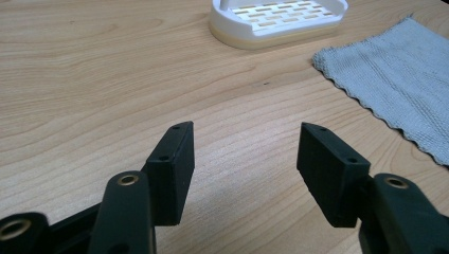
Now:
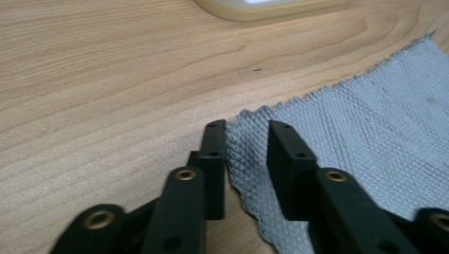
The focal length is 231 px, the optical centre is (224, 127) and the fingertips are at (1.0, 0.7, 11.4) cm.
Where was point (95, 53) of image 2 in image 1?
[148, 75]
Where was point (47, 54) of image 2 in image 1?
[115, 77]
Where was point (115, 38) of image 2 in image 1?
[160, 65]
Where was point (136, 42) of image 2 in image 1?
[175, 67]
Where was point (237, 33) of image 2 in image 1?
[248, 58]
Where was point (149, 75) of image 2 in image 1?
[187, 89]
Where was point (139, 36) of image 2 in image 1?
[177, 63]
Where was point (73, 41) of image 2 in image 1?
[131, 68]
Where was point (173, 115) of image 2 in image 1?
[207, 116]
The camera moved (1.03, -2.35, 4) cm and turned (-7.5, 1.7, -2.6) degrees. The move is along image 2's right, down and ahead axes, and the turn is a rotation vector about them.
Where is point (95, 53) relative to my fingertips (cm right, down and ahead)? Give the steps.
Match in image 1: (148, 75)
Lens distortion: small
With the camera's turn undone = (148, 75) rotated by (7.5, -1.7, 2.6) degrees = (140, 38)
Disparity in x = 140 − 95 = 45 px
Pixels from centre = 140 − 224 = -84 px
Depth = (focal length × move right − pixels from centre × move ahead) ÷ disparity = (231 × 1.03 − (-84) × 4) ÷ 45 = (237.93 − (-336)) ÷ 45 = 573.93 ÷ 45 = 12.8 cm
Right of the camera = (x − centre x) × depth ÷ focal length = (95 − 224) × 12.8 ÷ 231 = -7.1 cm
Down from the camera = (y − centre y) × depth ÷ focal length = (53 − 127) × 12.8 ÷ 231 = -4.1 cm
From the fingertips = (right, down, depth) − fingertips = (-7.1, -4.1, 12.8) − (1.0, 0.7, 11.4) = (-8.1, -4.8, 1.4) cm
Between the fingers? no
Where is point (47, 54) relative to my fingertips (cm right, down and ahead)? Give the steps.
Match in image 1: (115, 77)
Lens distortion: small
With the camera's turn undone = (115, 77) rotated by (7.5, -1.7, 2.6) degrees = (105, 38)
Disparity in x = 105 − 47 = 58 px
Pixels from centre = 105 − 224 = -119 px
Depth = (focal length × move right − pixels from centre × move ahead) ÷ disparity = (231 × 1.03 − (-119) × 4) ÷ 58 = (237.93 − (-476)) ÷ 58 = 713.93 ÷ 58 = 12.3 cm
Right of the camera ≈ -9.6 cm
Down from the camera ≈ -3.9 cm
From the fingertips = (right, down, depth) − fingertips = (-9.6, -3.9, 12.3) − (1.0, 0.7, 11.4) = (-10.6, -4.6, 0.9) cm
Between the fingers? no
